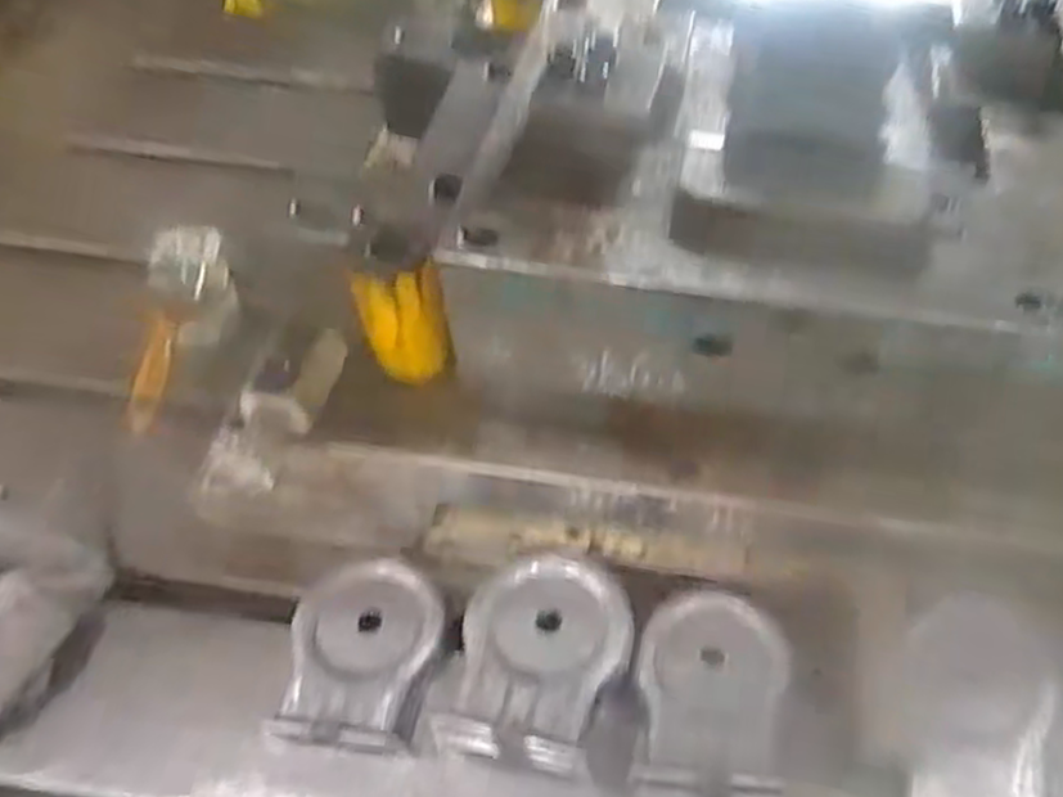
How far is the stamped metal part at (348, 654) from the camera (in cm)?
58.5
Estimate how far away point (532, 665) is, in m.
0.534
